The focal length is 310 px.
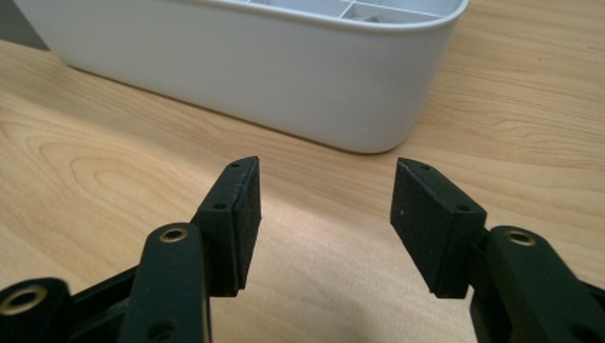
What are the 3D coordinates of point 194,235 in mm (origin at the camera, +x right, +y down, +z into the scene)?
(-23, 14, 67)

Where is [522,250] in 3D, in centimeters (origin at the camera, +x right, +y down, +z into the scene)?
(4.5, 1.6, 6.2)

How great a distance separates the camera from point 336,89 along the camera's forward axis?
151 millimetres

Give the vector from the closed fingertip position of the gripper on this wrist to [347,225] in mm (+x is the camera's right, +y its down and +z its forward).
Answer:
(14, 20, 41)

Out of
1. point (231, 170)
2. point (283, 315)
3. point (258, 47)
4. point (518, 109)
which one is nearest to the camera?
point (231, 170)

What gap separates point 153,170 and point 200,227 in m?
0.126

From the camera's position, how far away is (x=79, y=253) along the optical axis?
0.481 feet

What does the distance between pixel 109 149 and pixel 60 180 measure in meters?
0.031

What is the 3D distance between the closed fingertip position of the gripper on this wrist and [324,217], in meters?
0.047

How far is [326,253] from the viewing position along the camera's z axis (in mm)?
144

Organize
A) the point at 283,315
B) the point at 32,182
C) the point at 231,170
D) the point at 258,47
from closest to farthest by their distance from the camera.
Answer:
the point at 231,170
the point at 283,315
the point at 258,47
the point at 32,182

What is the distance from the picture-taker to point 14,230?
156mm

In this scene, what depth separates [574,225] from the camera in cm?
15.0

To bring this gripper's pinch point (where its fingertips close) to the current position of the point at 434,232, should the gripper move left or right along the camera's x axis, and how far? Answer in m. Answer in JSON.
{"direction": "right", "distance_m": 0.024}

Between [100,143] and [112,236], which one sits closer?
[112,236]

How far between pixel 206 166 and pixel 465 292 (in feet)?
0.479

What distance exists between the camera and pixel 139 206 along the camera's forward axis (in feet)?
0.536

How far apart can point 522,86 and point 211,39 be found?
21.9 centimetres

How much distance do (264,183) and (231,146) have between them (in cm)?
3.7

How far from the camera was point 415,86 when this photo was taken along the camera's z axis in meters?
0.145

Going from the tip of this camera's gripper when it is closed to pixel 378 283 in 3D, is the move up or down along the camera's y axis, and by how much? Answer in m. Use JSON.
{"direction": "down", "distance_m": 0.042}

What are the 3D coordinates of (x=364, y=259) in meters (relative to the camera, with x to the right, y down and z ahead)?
(0.029, 0.040, 0.142)

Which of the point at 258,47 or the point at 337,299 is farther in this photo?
the point at 258,47

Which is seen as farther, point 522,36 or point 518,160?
point 522,36

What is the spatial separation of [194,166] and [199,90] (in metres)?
0.052

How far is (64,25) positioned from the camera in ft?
0.690

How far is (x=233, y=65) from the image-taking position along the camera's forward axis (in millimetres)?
168
